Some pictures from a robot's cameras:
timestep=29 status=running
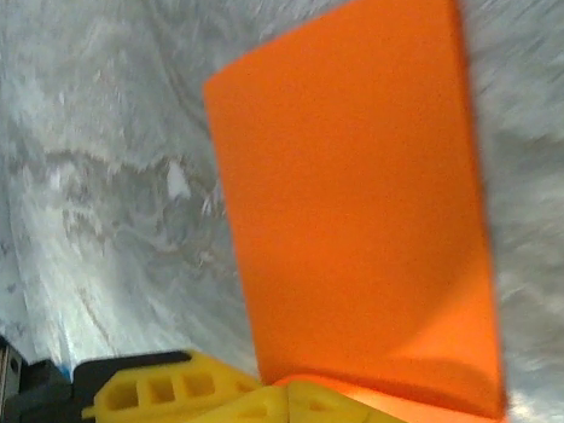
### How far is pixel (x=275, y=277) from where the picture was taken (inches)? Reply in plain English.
It's about 6.3 inches away.

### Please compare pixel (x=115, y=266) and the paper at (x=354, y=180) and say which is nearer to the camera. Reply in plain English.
Going with the paper at (x=354, y=180).

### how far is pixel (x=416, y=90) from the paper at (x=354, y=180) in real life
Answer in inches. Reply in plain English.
About 1.1 inches, straight-line.

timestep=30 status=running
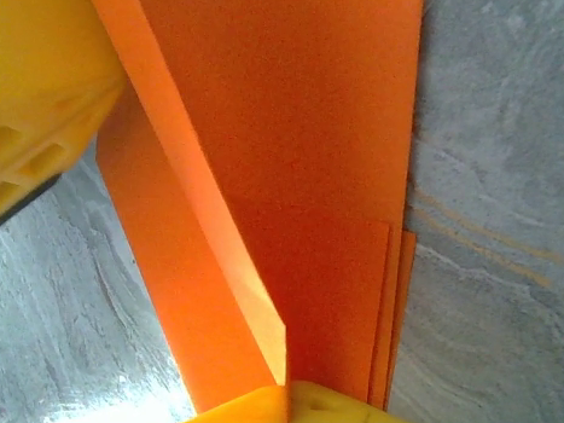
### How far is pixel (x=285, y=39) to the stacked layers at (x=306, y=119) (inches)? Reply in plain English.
Just about 0.6 inches.

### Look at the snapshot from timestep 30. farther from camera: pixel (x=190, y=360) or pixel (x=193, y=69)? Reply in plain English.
Pixel (x=190, y=360), I'd say.

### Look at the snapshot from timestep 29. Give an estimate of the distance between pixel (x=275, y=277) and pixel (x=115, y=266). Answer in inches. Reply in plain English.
Somewhere around 6.9 inches.

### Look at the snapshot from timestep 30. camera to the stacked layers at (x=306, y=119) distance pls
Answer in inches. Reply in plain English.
Roughly 3.2 inches from the viewpoint.

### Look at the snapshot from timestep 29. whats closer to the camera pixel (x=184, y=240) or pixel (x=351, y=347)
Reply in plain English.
Pixel (x=351, y=347), by the look of it.

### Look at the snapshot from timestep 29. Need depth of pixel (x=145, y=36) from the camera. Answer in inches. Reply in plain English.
It's about 8.4 inches away.

